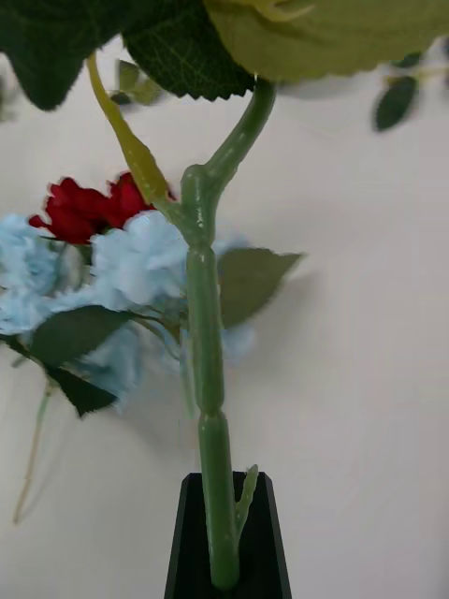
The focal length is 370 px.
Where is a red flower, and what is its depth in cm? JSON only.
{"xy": [70, 212], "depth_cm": 39.3}
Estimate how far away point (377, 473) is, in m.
0.253
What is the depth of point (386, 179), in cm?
29.3
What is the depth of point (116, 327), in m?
0.253
